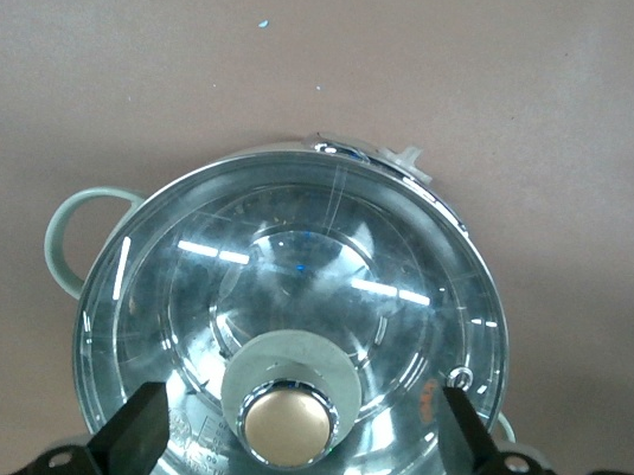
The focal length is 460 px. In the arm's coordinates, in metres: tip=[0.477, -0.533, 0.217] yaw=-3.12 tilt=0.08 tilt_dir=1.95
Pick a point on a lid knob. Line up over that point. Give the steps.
Lid knob: pixel (287, 422)
Where the gripper would land: (308, 353)
Error right in the picture: about -0.008 m
Error up in the picture: about -0.023 m
Picture right, in the arm's axes = (cos(yaw), sin(yaw)) = (cos(-3.12), sin(-3.12)) = (-1.000, -0.022)
Picture up, in the arm's axes = (-sin(yaw), cos(yaw)) = (0.022, -1.000)
Move = error right * picture right + error up * picture up = -0.008 * (-1.000, -0.022) + (-0.023) * (0.022, -1.000) = (0.007, 0.023) m
Target = tip + move = (0.477, -0.533) + (0.007, 0.023) = (0.484, -0.510) m
Length of the move = sqrt(0.007^2 + 0.023^2) = 0.024 m
Lined up before the move (within 0.02 m)? 0.024 >= 0.02, so no
